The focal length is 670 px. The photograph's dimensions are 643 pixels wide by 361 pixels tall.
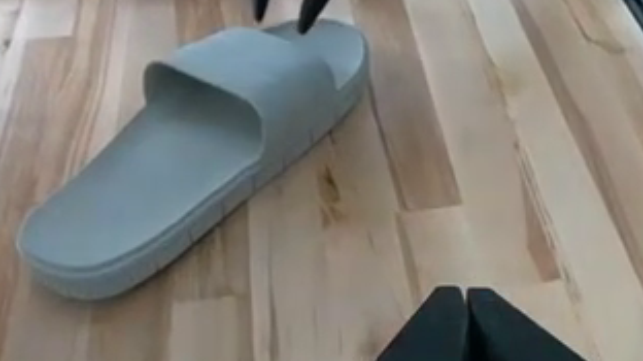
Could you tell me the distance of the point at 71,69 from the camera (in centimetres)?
54.1

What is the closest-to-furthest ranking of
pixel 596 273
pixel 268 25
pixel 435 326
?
pixel 435 326, pixel 596 273, pixel 268 25

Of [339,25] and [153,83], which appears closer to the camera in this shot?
[153,83]

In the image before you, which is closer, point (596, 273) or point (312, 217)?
point (596, 273)

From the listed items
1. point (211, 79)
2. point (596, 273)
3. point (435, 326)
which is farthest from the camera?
point (211, 79)

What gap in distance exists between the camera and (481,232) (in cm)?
40.7

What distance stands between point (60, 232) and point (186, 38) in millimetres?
221

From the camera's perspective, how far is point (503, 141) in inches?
17.89

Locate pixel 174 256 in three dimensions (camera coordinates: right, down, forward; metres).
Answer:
(-0.084, 0.045, 0.402)

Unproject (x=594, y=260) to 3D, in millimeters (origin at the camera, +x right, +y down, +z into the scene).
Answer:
(165, 48, 384)

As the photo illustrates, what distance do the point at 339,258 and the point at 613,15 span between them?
32.9cm

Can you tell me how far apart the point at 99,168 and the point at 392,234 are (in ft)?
0.600

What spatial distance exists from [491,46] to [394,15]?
87mm

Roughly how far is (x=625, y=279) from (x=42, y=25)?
488mm

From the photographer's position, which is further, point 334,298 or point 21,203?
point 21,203

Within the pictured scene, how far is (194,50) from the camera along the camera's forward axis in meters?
0.442

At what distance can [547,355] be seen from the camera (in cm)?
7.6

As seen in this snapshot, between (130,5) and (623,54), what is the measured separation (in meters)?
0.408

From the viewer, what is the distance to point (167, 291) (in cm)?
39.9

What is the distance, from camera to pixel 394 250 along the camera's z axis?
404mm

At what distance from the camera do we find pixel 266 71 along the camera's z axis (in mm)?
429

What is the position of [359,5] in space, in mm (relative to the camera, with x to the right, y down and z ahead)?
(34, -148, 571)

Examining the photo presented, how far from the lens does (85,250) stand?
1.259 ft
